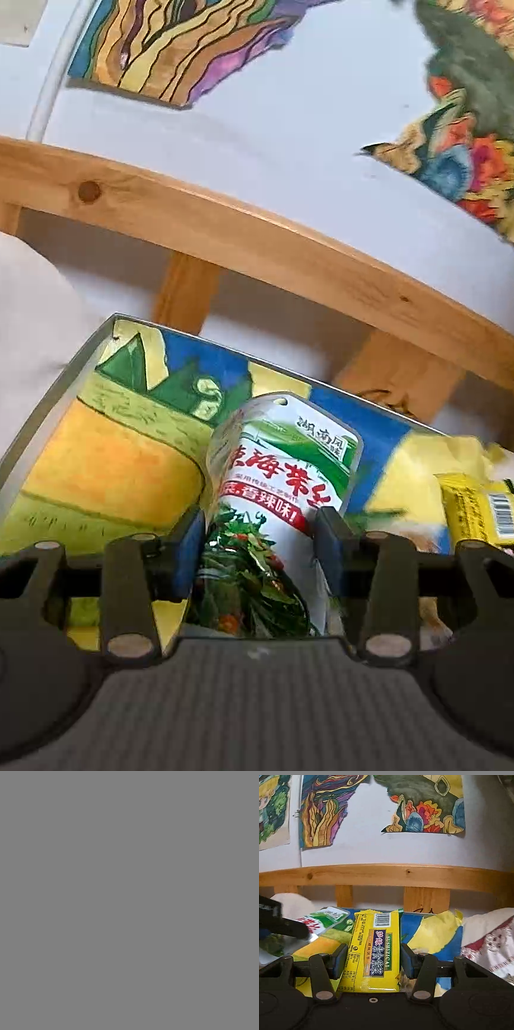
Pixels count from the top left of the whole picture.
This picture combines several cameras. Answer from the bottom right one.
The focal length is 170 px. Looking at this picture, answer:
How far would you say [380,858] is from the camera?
0.467 metres

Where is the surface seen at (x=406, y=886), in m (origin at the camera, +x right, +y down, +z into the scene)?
(0.049, -0.040, 0.406)

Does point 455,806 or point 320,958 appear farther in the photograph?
point 455,806

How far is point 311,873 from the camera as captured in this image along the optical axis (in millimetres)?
448

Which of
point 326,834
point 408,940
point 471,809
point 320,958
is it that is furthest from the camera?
point 326,834

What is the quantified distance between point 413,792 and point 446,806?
10.1cm

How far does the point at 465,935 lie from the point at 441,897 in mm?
132

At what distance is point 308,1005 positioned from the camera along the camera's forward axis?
0.044 m

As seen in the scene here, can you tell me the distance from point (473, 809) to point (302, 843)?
55.3 cm

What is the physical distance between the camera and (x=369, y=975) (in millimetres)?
108

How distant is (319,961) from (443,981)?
0.679 feet

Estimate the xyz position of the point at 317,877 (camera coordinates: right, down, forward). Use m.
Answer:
(-0.195, -0.075, 0.446)

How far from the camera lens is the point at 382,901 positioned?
0.445 metres

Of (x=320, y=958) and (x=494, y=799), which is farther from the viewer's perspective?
(x=494, y=799)

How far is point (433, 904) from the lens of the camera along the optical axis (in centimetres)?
40.8

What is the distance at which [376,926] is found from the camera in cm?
15.2

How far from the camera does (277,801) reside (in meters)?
0.458

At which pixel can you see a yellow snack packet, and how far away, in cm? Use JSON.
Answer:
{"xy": [375, 950], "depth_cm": 12.8}
